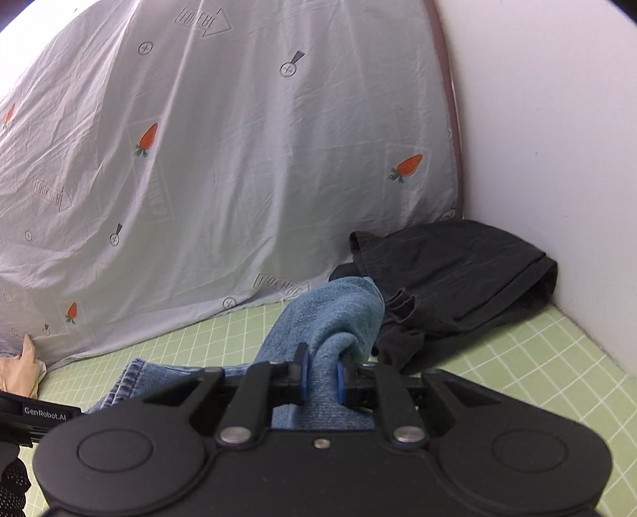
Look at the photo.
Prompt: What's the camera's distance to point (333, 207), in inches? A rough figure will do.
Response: About 20 in.

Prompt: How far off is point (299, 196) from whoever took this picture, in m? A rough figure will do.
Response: About 0.48 m.

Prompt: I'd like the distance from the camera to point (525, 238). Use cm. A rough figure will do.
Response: About 38 cm.

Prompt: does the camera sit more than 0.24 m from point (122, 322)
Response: Yes.

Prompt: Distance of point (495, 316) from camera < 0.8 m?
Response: Yes.

